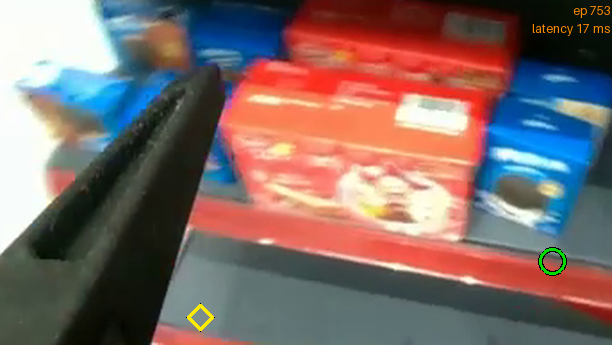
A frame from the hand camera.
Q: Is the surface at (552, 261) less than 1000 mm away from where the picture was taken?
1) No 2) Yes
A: 2)
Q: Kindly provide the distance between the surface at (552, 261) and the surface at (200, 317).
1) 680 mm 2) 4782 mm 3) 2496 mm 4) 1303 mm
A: 1)
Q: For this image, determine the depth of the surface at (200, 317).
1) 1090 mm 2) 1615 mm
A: 1)
